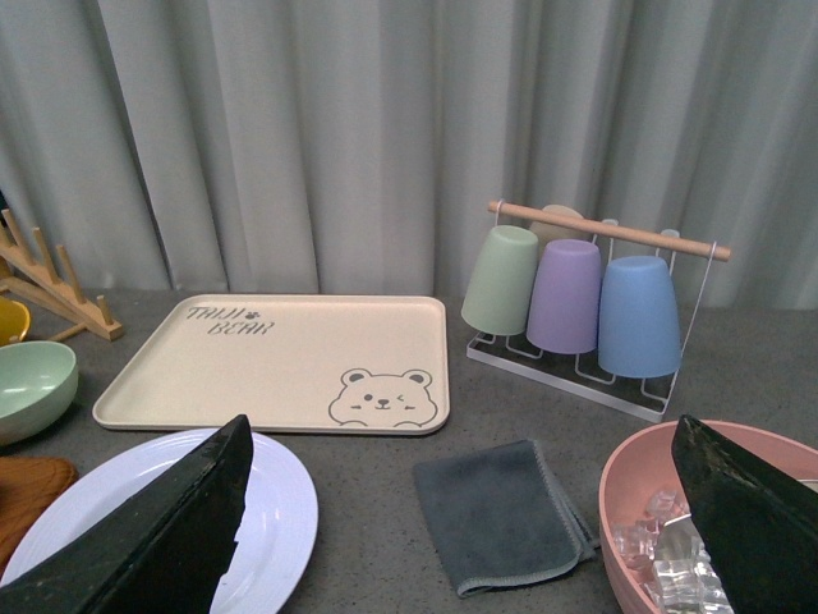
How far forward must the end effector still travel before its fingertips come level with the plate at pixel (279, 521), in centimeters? 19.1
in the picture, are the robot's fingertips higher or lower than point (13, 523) higher
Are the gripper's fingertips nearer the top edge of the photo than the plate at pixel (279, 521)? yes
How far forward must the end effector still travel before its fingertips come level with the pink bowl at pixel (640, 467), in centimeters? 20.3
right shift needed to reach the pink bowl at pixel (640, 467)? yes
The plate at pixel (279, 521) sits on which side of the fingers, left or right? left
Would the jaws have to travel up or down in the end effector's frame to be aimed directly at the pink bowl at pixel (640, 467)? down
